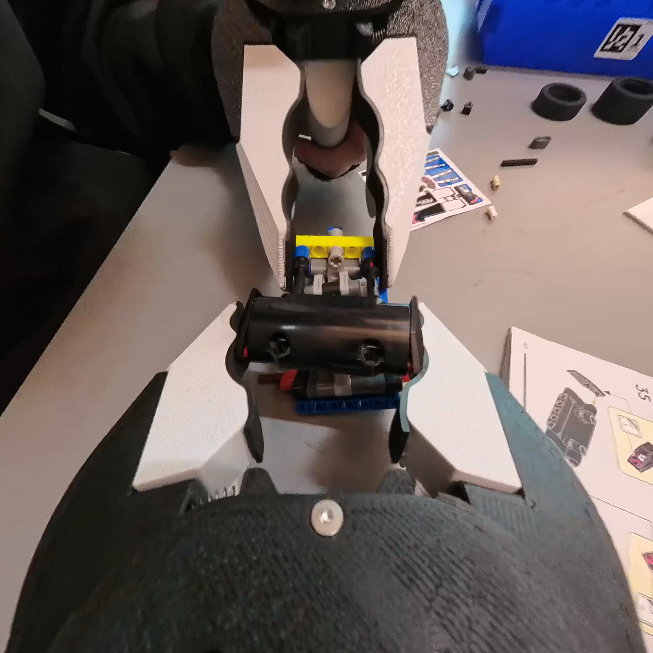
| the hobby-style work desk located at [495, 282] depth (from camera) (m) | 0.193 |
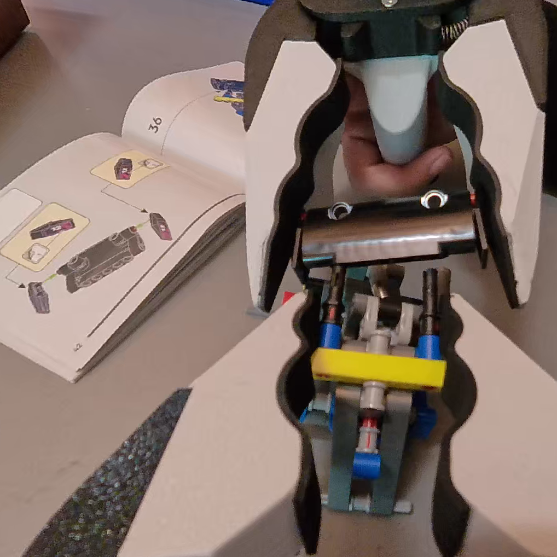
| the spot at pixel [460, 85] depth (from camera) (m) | 0.150 |
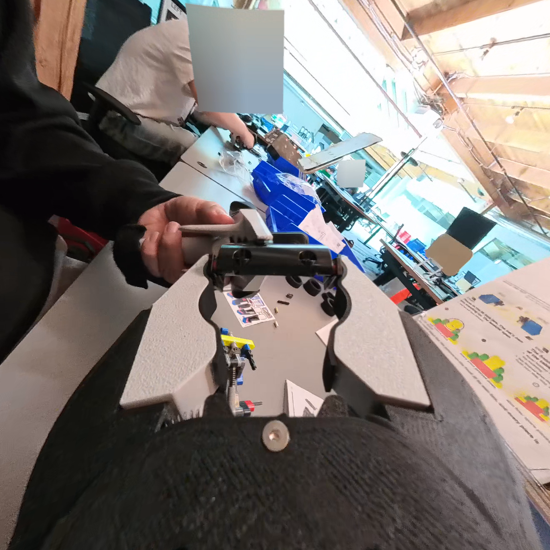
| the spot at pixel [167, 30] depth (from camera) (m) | 0.910 |
